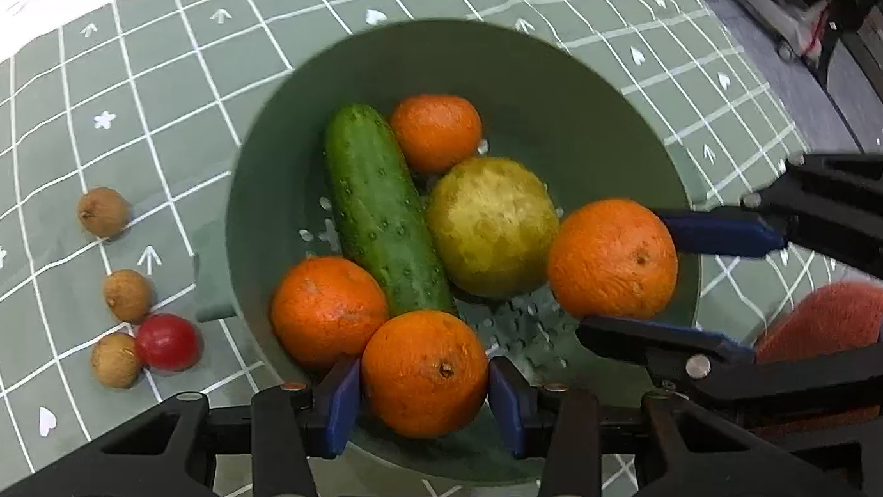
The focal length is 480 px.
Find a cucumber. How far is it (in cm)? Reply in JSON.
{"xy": [376, 201], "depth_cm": 19.5}
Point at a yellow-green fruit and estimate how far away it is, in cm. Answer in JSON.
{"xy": [493, 221], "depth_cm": 19.7}
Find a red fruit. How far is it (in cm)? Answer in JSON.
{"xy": [166, 339], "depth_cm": 19.0}
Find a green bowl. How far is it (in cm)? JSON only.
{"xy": [550, 114], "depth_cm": 23.9}
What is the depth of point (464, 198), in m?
0.203
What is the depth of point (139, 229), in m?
0.222
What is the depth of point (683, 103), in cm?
33.9
